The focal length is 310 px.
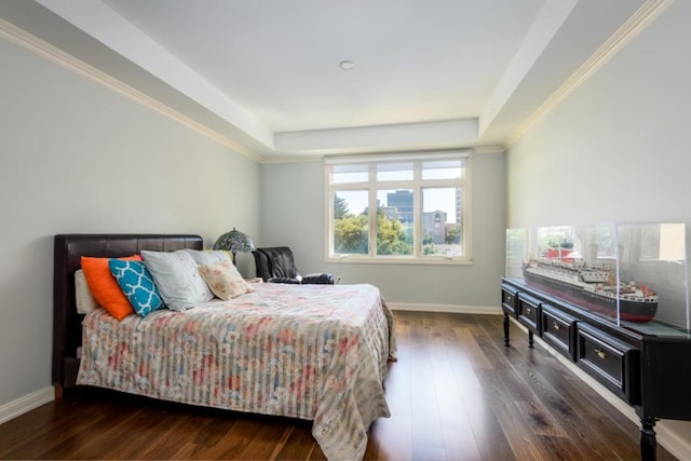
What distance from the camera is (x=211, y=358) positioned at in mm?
1911

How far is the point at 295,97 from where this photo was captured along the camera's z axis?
352 cm

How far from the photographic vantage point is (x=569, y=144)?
8.89 feet

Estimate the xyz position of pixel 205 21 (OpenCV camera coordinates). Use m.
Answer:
(-1.03, -1.54, 2.25)

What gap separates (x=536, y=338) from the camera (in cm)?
342

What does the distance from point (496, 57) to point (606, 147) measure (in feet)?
3.92

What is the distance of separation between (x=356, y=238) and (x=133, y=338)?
11.5ft

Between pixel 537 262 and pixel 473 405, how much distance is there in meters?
1.37

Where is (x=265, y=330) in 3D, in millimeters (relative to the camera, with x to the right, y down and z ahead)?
(-490, 612, 1858)

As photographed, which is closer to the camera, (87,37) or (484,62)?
(87,37)

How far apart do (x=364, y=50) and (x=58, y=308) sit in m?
3.03

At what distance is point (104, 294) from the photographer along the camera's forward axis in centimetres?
209

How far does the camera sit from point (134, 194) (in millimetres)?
2812

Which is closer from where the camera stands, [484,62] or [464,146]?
[484,62]

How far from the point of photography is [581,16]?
5.98ft

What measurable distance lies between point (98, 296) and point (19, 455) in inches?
34.5

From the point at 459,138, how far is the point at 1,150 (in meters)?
4.48

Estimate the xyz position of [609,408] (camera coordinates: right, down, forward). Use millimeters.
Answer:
(1791, 1209, 2070)

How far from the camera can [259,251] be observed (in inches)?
157

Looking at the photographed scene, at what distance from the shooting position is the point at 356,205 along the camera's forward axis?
5.09 metres

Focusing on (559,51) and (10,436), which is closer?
(10,436)

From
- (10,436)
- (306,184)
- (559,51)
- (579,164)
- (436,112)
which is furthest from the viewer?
(306,184)

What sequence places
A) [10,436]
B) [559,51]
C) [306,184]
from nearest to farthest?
[10,436] → [559,51] → [306,184]
